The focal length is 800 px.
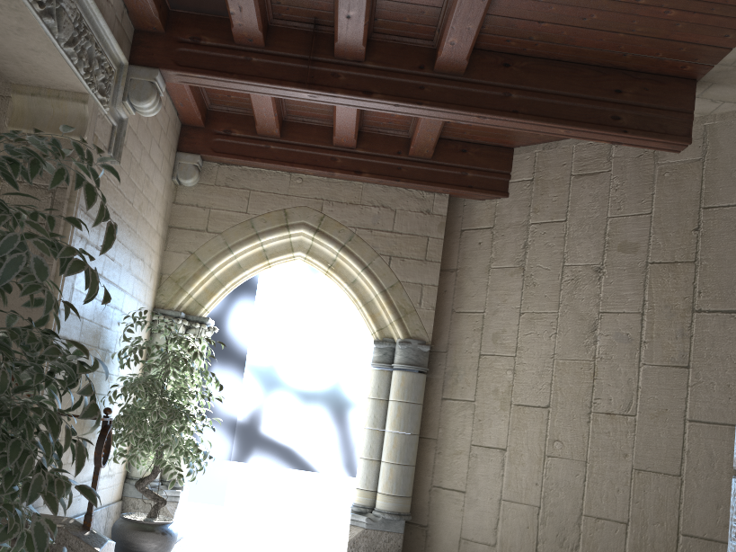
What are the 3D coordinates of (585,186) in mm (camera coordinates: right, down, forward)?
(1548, -634, 5741)

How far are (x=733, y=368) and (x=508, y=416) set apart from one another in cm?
157

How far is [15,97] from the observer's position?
4070 millimetres

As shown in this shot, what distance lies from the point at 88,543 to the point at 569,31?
144 inches

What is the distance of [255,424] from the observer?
304 inches

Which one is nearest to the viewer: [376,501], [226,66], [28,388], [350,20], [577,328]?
[28,388]

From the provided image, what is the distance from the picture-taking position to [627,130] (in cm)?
472

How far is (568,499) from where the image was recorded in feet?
17.3

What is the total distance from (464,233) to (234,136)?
1.94 metres

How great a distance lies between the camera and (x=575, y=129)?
473cm

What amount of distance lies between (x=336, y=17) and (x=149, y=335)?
2.89 meters

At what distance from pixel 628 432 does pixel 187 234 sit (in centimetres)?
350

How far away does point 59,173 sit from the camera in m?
1.71

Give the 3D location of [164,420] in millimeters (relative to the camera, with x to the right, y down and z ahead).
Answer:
(-1265, 893, 4873)

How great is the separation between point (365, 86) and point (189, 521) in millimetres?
4435

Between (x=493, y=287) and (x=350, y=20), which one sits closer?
(x=350, y=20)

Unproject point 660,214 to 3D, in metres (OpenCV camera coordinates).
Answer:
(1.93, -0.40, 5.32)

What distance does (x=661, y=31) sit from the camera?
433 cm

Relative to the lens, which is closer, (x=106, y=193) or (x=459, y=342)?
(x=106, y=193)

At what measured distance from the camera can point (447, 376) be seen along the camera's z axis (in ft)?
20.2

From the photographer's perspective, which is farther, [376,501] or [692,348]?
[376,501]

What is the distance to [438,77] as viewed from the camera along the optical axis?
4.73 meters

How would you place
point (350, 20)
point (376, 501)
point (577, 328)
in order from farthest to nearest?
1. point (376, 501)
2. point (577, 328)
3. point (350, 20)
